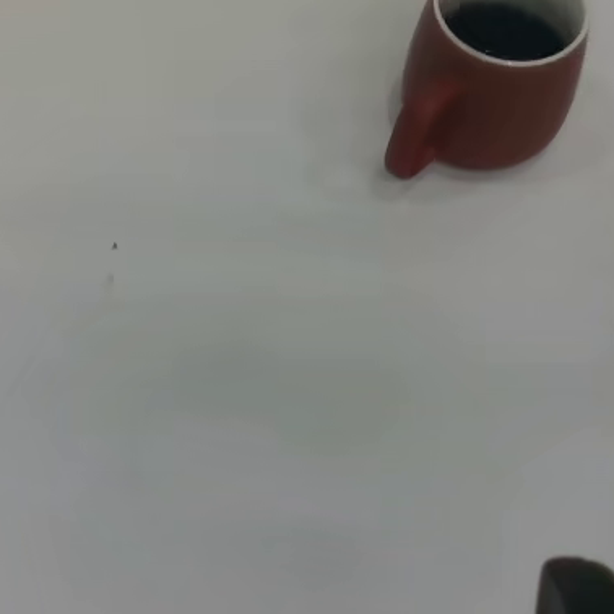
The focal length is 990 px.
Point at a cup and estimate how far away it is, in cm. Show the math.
Pixel: (491, 86)
Edges: (402, 89), (575, 89)
Size in pixels = 575 - 402 = 173 px
True size ≈ 9.0 cm
Depth = focal length · true size / size in pixels = 990 · 9.0 / 173 = 51.5 cm
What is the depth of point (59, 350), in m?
0.514
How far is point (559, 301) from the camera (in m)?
0.529
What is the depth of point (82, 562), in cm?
47.3
